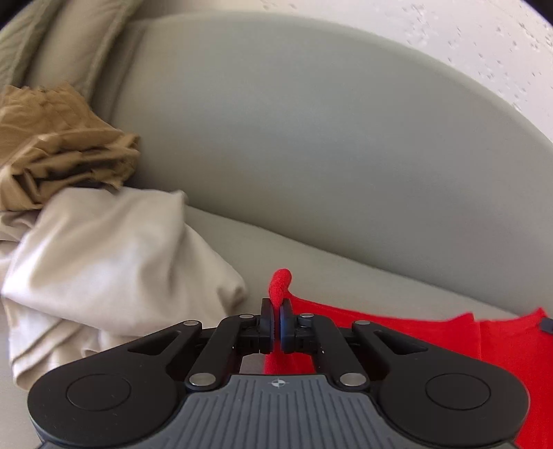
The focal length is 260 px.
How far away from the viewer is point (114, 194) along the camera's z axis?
7.42 inches

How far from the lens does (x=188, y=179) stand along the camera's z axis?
0.293 m

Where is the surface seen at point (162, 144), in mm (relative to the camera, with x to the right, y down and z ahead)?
(-151, -125, 288)

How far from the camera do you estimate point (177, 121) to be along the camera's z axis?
0.912 ft

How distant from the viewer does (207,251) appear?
7.00 inches

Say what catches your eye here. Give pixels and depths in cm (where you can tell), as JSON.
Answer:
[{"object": "red garment", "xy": [397, 328]}, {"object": "olive-beige pillow", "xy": [69, 45]}, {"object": "pale speckled wall", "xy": [467, 38]}, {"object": "grey sofa", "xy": [311, 249], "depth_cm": 25.9}]

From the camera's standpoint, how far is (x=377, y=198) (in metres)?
0.261

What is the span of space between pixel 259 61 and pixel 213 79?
5.9 centimetres

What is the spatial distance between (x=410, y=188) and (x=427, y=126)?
2.98 inches

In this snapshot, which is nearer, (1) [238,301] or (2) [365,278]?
(1) [238,301]

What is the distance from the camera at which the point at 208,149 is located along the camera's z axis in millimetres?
280

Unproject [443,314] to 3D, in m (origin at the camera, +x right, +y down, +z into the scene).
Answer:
(0.170, 0.075, 0.221)

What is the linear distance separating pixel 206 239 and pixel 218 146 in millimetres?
119

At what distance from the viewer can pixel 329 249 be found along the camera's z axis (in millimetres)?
281

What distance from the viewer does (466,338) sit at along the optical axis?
16.2 cm

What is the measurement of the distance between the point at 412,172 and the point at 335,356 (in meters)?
0.245

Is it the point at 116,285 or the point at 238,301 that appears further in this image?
the point at 238,301

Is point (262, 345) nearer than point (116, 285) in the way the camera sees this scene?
Yes
